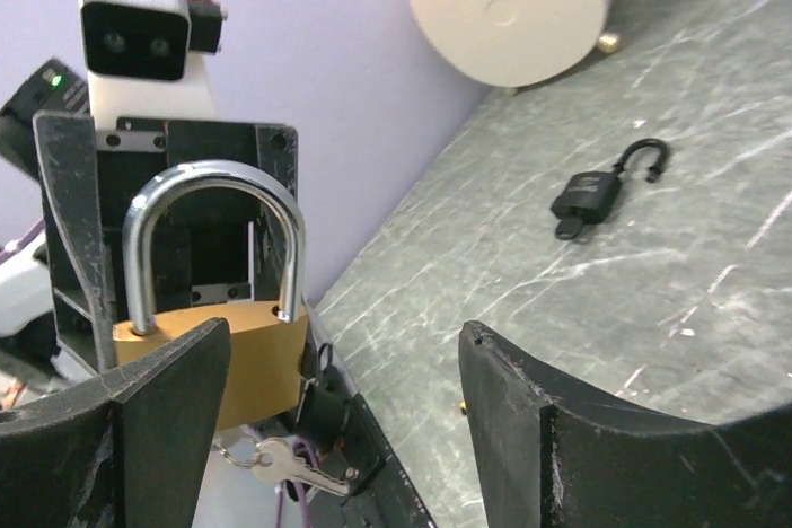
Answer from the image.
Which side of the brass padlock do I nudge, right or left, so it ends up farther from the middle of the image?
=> right
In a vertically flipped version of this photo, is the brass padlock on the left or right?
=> left
